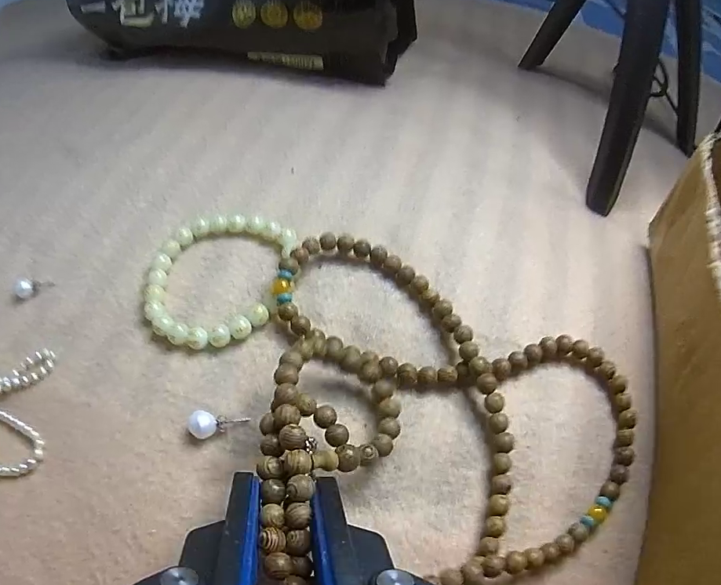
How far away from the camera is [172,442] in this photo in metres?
0.139

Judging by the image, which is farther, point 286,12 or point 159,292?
point 286,12

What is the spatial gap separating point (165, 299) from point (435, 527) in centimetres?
12.4

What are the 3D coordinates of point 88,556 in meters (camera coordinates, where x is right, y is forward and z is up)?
(-0.082, 0.114, -0.080)

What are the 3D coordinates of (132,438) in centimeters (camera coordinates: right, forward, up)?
(-7.3, 13.8, -4.6)

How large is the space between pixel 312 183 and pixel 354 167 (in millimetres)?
21

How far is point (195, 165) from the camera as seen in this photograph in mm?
215

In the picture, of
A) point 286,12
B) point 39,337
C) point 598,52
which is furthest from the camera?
point 598,52

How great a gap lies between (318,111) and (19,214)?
164 millimetres

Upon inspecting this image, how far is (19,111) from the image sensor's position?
26.3 cm

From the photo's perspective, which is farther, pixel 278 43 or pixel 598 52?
pixel 598 52

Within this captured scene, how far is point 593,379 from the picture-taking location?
155mm

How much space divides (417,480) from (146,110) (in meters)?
0.241

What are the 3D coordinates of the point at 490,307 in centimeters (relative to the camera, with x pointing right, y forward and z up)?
(4.7, 17.2, -0.5)

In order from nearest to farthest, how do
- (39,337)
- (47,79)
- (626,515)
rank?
(626,515) → (39,337) → (47,79)

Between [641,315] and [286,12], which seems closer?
[641,315]

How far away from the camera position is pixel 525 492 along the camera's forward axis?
13.3 centimetres

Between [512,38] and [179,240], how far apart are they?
0.281 metres

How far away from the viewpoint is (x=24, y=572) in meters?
0.108

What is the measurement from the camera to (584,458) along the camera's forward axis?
139mm

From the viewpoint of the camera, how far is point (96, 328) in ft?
0.533

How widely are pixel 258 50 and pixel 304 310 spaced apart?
0.177 m

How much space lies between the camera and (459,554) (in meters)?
0.122
